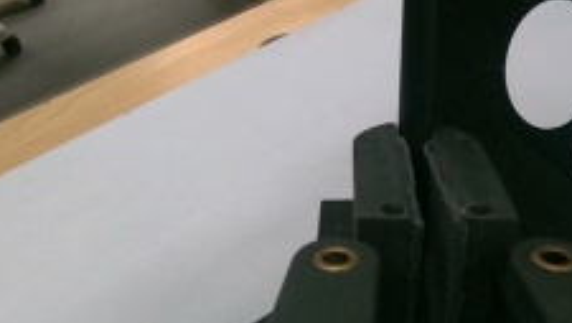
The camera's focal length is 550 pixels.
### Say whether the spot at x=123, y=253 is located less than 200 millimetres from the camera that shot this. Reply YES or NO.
NO

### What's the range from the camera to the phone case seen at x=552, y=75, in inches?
The depth is 14.5 inches.

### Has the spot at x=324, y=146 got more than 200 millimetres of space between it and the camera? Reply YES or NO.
YES

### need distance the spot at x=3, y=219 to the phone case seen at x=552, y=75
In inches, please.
Roughly 14.4 inches.

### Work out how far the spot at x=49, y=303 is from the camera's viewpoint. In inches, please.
About 11.7 inches from the camera.

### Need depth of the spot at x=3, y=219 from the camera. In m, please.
0.346 metres or so.

